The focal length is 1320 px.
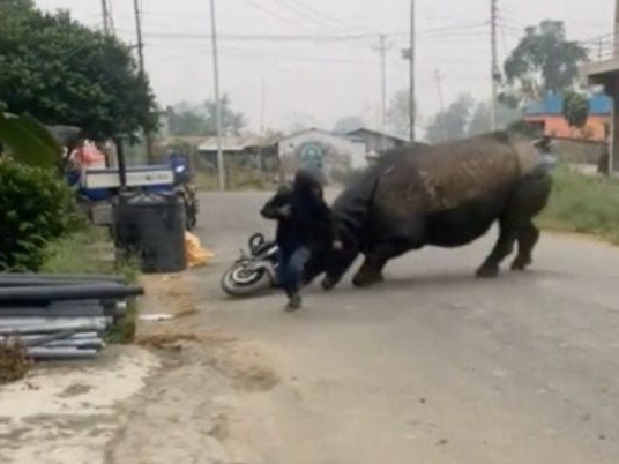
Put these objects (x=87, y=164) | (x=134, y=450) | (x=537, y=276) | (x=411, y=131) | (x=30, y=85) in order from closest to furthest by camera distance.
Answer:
(x=134, y=450) < (x=537, y=276) < (x=30, y=85) < (x=87, y=164) < (x=411, y=131)

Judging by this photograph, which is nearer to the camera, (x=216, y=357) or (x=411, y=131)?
(x=216, y=357)

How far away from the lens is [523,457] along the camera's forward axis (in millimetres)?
7065

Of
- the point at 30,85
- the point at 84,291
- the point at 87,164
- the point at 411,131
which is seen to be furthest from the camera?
the point at 411,131

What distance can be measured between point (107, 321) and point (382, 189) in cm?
547

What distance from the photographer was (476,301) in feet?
44.8

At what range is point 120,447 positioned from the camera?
702 centimetres

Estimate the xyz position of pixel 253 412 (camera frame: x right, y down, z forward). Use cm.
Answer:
(-36, 115, 839)

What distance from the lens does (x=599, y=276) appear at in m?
16.2

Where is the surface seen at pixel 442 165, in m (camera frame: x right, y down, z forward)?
(1.57, -0.78, 15.48)

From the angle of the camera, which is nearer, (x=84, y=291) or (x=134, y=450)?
(x=134, y=450)

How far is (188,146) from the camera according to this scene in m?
77.9

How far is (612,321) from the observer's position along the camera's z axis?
12060mm

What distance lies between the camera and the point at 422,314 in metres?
12.9

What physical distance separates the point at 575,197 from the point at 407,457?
816 inches

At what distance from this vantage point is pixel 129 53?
2840 centimetres

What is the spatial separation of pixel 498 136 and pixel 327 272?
3003 millimetres

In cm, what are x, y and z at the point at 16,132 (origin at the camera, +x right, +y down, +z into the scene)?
(-219, -75, 980)

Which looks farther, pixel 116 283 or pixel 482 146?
pixel 482 146

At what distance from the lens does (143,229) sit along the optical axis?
1824 centimetres

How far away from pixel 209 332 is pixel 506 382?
3.58 metres

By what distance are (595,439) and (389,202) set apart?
7820 millimetres

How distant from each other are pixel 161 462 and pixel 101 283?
12.5 ft
